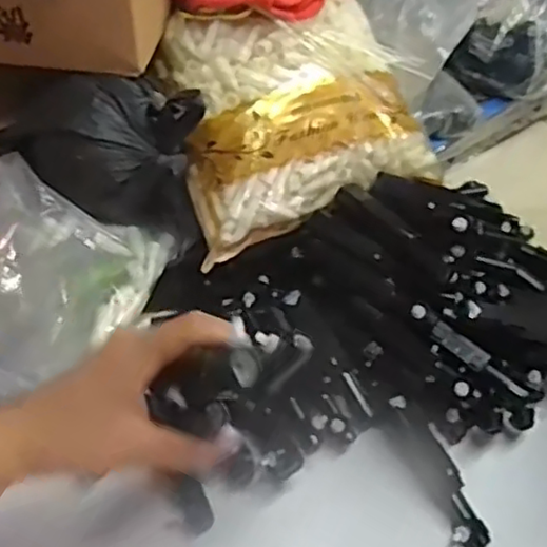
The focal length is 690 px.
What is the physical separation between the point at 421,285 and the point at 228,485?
20.2 centimetres

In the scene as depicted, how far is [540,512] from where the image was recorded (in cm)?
50.3

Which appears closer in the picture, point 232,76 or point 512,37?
point 232,76

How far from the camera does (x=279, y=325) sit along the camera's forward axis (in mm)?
561

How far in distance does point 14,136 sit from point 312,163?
238 mm

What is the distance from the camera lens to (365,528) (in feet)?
1.61

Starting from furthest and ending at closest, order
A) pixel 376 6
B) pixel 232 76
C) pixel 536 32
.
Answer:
pixel 536 32 > pixel 376 6 > pixel 232 76

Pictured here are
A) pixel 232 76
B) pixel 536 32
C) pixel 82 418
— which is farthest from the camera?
pixel 536 32

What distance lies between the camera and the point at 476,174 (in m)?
0.79

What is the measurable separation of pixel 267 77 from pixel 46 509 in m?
0.36

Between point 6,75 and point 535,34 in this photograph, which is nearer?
point 6,75

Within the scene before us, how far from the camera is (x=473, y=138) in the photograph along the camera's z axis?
769 mm

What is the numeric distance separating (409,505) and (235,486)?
125 mm

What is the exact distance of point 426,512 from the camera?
49.7cm

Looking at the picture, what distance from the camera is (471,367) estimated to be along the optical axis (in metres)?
0.52

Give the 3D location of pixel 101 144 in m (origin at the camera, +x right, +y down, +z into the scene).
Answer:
(-0.130, -0.098, 0.525)

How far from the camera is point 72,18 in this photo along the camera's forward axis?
0.51 metres

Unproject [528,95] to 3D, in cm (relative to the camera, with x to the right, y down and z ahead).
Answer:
(27.8, -19.4, 74.4)

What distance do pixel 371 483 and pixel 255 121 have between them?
28.9cm

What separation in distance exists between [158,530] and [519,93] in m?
0.57

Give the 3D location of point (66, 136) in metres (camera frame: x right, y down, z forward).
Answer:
(-0.156, -0.104, 0.525)

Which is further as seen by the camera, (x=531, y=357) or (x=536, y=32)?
(x=536, y=32)

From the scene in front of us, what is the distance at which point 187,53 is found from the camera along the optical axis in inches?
22.69
